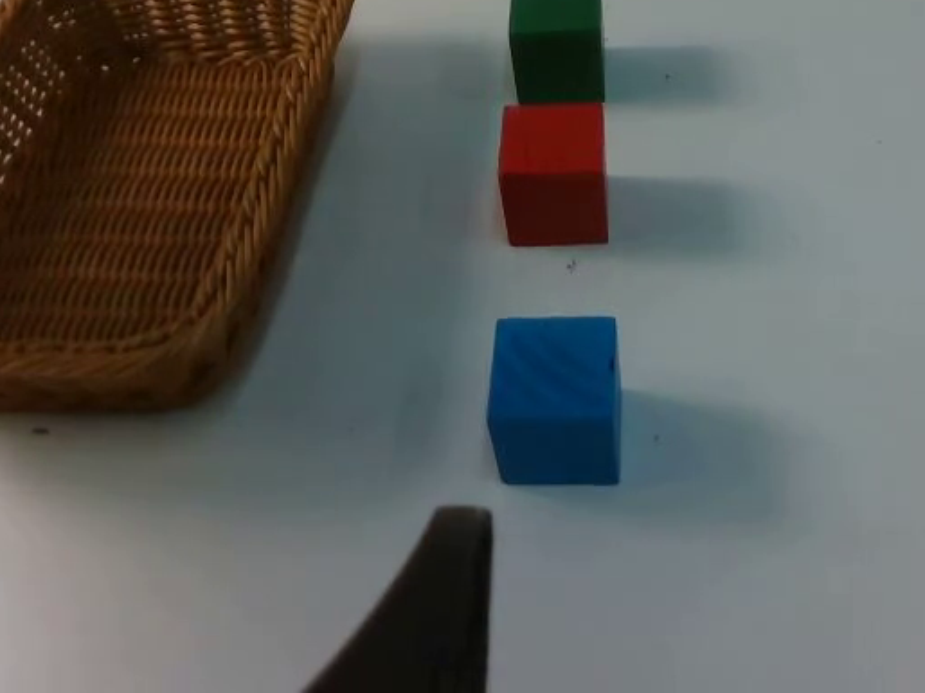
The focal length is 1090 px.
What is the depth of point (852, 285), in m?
0.510
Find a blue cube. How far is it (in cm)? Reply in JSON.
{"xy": [556, 396], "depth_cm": 41.9}
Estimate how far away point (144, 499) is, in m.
0.468
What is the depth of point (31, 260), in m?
0.554
